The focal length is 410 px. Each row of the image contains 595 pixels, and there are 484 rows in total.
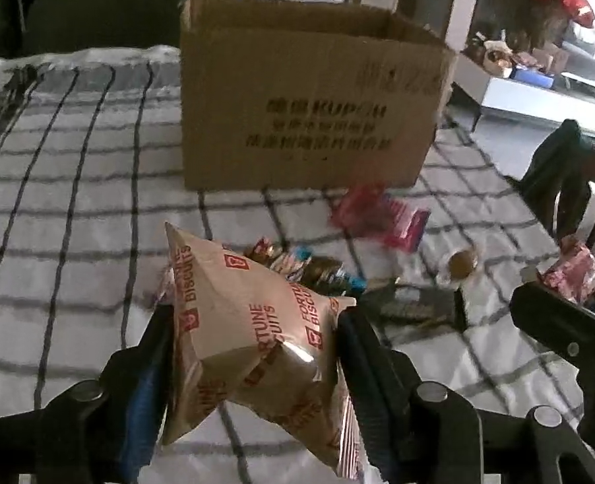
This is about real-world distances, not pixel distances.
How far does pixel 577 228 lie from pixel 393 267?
1.454 ft

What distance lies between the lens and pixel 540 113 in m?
2.197

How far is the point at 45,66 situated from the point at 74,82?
118 millimetres

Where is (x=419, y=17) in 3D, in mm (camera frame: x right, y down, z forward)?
(1065, -1846, 2926)

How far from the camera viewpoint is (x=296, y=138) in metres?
0.335

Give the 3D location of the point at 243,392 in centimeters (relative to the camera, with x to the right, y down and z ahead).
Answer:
(-1.3, 3.7, 9.4)

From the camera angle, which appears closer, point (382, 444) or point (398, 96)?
point (382, 444)

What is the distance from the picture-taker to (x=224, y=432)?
21.0 centimetres

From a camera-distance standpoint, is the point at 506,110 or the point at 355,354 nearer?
the point at 355,354

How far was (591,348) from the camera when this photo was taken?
0.106 meters

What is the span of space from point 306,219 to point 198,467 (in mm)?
223

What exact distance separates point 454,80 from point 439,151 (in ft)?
7.410

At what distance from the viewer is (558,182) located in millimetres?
479

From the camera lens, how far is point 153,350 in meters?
0.086

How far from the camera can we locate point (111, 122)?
433 mm

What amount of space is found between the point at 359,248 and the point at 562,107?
267.7 centimetres

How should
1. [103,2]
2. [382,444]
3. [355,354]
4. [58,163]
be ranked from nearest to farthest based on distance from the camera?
[382,444] < [355,354] < [58,163] < [103,2]

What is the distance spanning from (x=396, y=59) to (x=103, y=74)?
460 mm

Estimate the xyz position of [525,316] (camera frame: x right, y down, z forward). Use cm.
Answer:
(8.9, 3.0, 13.9)

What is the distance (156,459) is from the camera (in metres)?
0.190

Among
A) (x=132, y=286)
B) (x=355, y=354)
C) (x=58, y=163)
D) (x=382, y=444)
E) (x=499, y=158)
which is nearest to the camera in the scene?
(x=382, y=444)

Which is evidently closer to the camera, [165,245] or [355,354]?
[355,354]

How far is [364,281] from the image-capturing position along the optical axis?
281 mm
